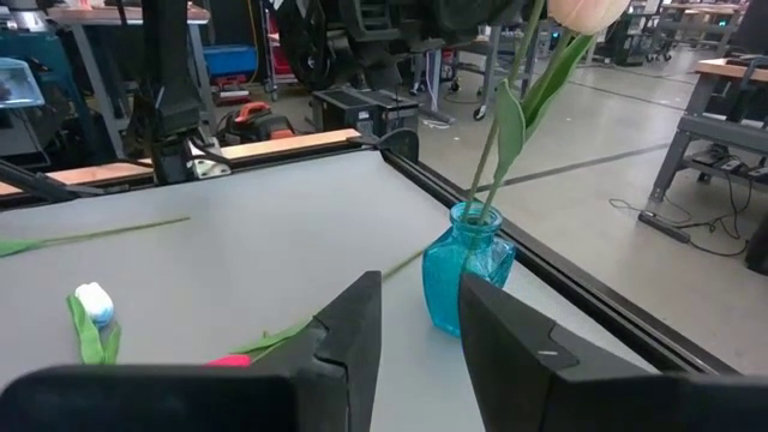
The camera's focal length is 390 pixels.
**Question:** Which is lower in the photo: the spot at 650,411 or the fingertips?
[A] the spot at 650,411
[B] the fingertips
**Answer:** A

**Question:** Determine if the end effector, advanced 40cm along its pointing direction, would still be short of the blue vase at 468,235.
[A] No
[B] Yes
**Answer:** A

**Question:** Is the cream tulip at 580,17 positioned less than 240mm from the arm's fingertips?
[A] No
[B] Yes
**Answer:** B

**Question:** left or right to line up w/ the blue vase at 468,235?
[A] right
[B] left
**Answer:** A

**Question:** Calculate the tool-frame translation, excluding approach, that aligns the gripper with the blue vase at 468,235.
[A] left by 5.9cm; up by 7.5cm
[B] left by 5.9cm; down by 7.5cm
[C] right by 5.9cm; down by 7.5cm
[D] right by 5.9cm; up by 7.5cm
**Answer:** C

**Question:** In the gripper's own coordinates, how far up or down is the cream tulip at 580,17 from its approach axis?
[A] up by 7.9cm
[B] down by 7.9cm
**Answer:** A

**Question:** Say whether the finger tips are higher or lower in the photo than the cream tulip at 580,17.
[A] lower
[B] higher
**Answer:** A

